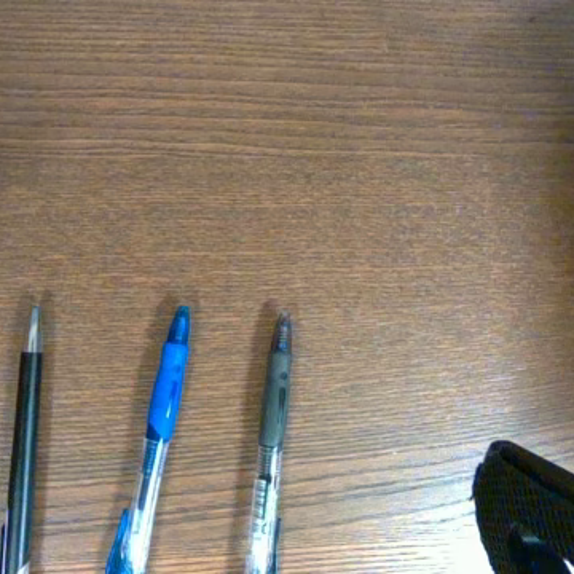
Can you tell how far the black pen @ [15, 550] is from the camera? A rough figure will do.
It's 211 mm away.
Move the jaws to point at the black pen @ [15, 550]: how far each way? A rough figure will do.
Shift it 89 mm left and 118 mm down.
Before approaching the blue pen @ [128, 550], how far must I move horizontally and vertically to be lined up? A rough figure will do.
Translate 44 mm left and 121 mm down.
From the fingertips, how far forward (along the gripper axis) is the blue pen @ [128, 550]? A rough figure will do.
74 mm more.
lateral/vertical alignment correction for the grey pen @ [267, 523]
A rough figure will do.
Roughly 15 mm right and 115 mm down.
